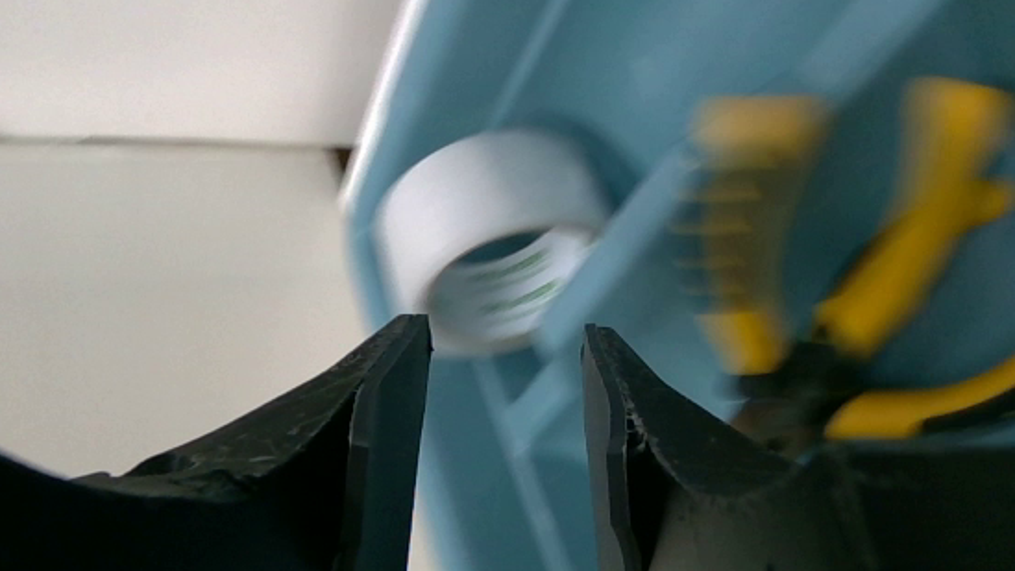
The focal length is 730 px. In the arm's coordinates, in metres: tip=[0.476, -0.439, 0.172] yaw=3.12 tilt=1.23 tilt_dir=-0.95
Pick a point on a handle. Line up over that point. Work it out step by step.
Handle: pixel (956, 117)
Spot straight below the gripper: (873, 315)
Offset right in the image ~ 0.032 m
Offset up in the image ~ 0.052 m
Image right, in the arm's axes = (cos(yaw), sin(yaw)) = (cos(3.12), sin(3.12)) = (-1.000, 0.022)
Image up, in the arm's axes = (-sin(yaw), cos(yaw)) = (-0.022, -1.000)
Move = offset right * image right + offset up * image up = 0.032 * (-1.000, 0.022) + 0.052 * (-0.022, -1.000) = (-0.033, -0.051) m
Target = tip + move = (0.476, -0.439) + (-0.033, -0.051) = (0.443, -0.490) m
Length of the move = sqrt((-0.033)**2 + (-0.051)**2) = 0.061 m
Lined up before the move (within 0.02 m)? 0.061 >= 0.02, so no
